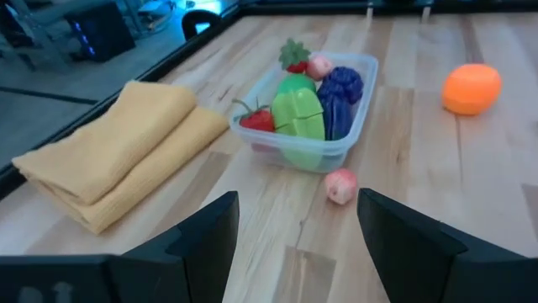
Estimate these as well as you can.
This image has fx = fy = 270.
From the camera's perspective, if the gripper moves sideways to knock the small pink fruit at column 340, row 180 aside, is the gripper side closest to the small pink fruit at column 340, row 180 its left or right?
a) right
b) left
a)
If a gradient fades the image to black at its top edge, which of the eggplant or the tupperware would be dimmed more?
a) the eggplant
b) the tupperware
a)
